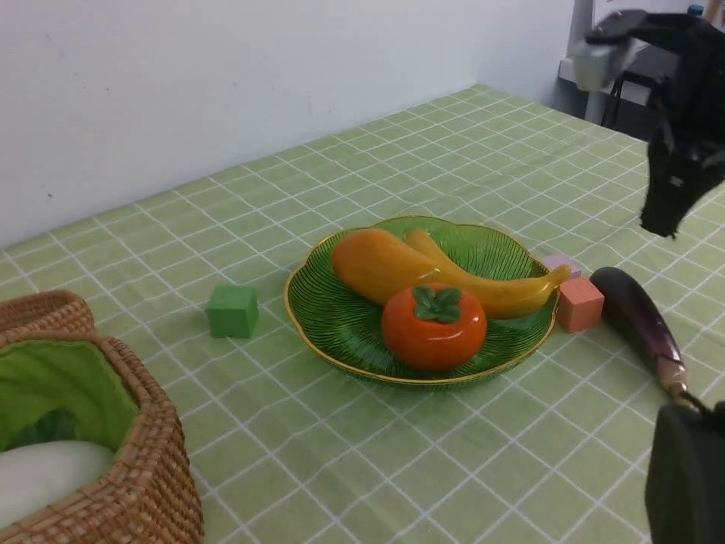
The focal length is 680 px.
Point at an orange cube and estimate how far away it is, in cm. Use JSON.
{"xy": [581, 297], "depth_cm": 59.5}
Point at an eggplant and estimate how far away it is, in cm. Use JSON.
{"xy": [631, 314], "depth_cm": 58.8}
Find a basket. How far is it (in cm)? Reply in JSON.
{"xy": [138, 507], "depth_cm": 33.7}
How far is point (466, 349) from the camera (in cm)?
53.7
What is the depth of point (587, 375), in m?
0.57
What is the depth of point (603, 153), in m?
0.91
